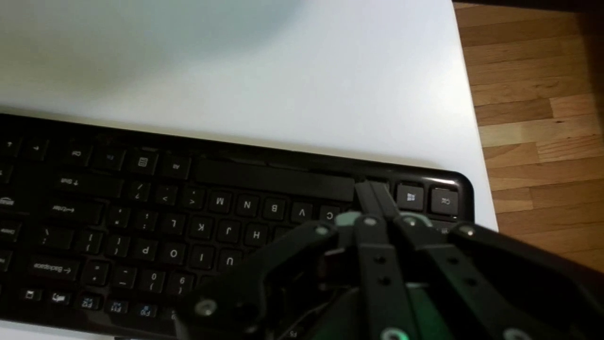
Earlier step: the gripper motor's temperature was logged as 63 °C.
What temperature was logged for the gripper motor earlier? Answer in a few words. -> 63 °C
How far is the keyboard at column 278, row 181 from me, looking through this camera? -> 240 mm.
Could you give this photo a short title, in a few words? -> Gripper over a black keyboard
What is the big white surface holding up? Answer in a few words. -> A black keyboard
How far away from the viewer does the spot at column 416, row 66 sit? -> 272 mm.
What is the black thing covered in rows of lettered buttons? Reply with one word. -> Keyboard
